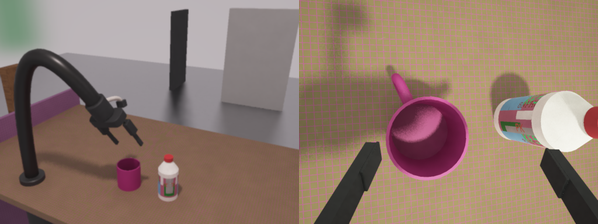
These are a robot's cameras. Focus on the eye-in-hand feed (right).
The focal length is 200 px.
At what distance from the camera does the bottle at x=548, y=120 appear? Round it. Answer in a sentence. The estimated depth of the bottle at x=548, y=120 from the camera is 20 cm.
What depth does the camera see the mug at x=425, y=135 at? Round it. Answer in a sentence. The range from the camera to the mug at x=425, y=135 is 28 cm.
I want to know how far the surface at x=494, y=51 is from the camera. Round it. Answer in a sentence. From where the picture was taken, the surface at x=494, y=51 is about 31 cm away.
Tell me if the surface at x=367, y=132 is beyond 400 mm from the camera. No.
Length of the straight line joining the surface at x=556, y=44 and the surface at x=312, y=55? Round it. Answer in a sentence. The distance of the surface at x=556, y=44 from the surface at x=312, y=55 is about 37 cm.
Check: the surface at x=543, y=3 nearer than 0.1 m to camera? No.
